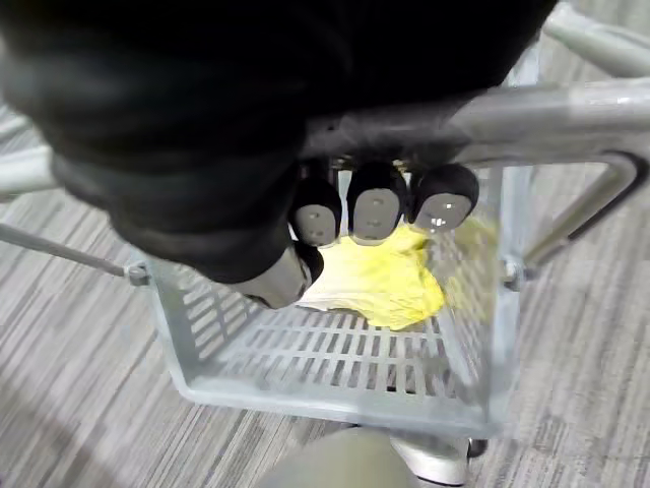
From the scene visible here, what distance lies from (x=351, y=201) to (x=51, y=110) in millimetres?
64

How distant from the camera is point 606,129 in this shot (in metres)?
0.061

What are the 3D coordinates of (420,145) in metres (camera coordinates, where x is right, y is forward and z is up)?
(0.025, 0.073, 0.026)

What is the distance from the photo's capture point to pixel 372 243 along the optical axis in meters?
0.101

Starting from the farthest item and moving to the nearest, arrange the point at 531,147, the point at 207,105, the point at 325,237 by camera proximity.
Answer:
the point at 325,237 → the point at 531,147 → the point at 207,105

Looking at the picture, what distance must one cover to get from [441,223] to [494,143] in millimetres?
28

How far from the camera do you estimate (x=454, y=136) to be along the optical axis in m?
0.069

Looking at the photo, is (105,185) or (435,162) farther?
(435,162)

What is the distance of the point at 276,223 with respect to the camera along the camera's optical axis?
0.240 feet

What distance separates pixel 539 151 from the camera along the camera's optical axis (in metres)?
0.070

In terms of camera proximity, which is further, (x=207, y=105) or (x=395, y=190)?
(x=395, y=190)

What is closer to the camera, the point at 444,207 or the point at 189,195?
the point at 189,195

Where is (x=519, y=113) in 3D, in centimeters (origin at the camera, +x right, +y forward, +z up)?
(4.2, 6.3, 2.9)

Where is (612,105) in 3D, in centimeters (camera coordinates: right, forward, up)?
(5.7, 5.8, 2.9)

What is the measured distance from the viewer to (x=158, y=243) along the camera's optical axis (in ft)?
0.216

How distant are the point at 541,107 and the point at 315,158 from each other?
0.051m

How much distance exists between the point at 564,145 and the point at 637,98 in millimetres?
14

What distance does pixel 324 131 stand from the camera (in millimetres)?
75

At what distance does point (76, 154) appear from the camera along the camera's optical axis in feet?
0.164

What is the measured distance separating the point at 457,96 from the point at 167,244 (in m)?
0.070

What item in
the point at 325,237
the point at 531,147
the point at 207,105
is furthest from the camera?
the point at 325,237

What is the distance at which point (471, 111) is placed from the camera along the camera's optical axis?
0.214 feet
